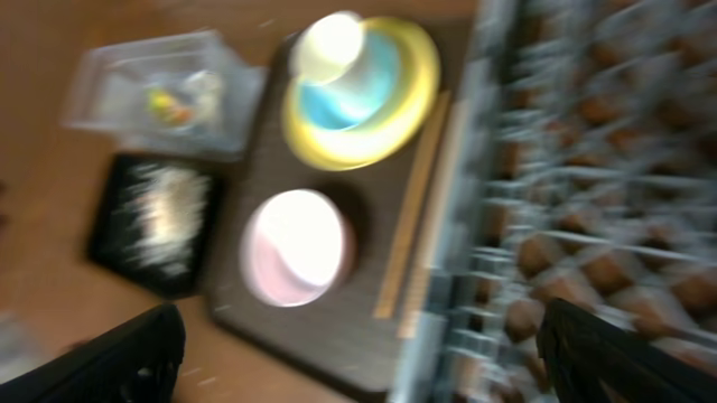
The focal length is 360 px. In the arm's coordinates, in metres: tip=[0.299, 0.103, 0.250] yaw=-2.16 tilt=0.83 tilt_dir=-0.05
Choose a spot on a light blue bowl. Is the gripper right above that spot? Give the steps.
Light blue bowl: pixel (322, 112)
Where the gripper would land: (502, 308)
Offset right in the image ≈ -0.165 m
Offset up in the image ≈ 0.209 m
Image right, in the arm's axes = (cos(yaw), sin(yaw)) = (cos(-2.16), sin(-2.16)) = (-0.556, -0.831)
Image up, in the arm's axes = (-sin(yaw), cos(yaw)) = (0.831, -0.556)
Move = offset right × image right + offset up × image up = -0.165 × (-0.556, -0.831) + 0.209 × (0.831, -0.556) = (0.265, 0.021) m
Target = tip + move = (0.299, 0.103) + (0.265, 0.021) = (0.564, 0.124) m
Distance to move = √(0.265² + 0.021²) = 0.266 m
Lined up (within 0.02 m)? 0.266 ≥ 0.02, so no
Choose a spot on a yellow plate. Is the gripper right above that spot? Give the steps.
Yellow plate: pixel (344, 150)
Where the gripper would land: (502, 308)
Offset right in the image ≈ -0.157 m
Offset up in the image ≈ 0.175 m
Image right, in the arm's axes = (cos(yaw), sin(yaw)) = (cos(-2.16), sin(-2.16)) = (-0.556, -0.831)
Image up, in the arm's axes = (-sin(yaw), cos(yaw)) = (0.831, -0.556)
Move = offset right × image right + offset up × image up = -0.157 × (-0.556, -0.831) + 0.175 × (0.831, -0.556) = (0.233, 0.033) m
Target = tip + move = (0.299, 0.103) + (0.233, 0.033) = (0.532, 0.136) m
Distance to move = √(0.233² + 0.033²) = 0.235 m
Lined up (within 0.02 m)? 0.235 ≥ 0.02, so no
